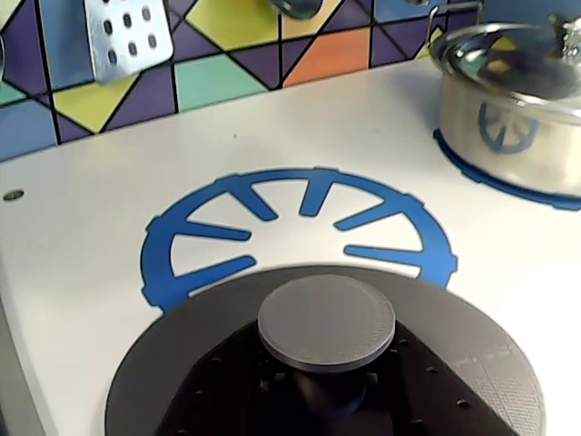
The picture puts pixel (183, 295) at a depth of 6.4 inches.
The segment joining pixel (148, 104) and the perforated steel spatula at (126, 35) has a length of 1.7 inches.
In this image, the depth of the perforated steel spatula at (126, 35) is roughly 8.7 inches.
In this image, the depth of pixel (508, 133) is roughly 8.1 inches.
